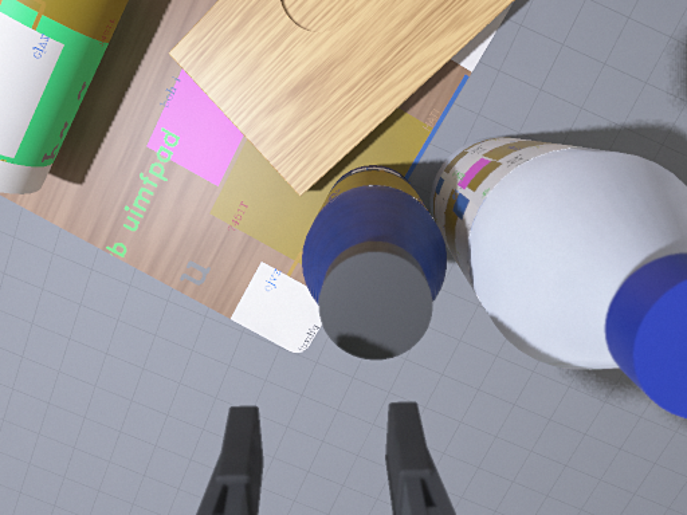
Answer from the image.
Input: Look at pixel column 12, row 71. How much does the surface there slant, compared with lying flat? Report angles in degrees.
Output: 31 deg.
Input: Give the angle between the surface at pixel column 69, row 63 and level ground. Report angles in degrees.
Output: 66 deg.
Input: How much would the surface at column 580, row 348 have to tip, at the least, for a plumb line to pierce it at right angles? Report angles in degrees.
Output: 63 deg.
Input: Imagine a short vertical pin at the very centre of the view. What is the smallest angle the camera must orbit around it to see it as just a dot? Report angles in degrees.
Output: 14 deg.
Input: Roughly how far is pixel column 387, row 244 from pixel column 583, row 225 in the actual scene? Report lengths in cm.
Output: 5 cm.
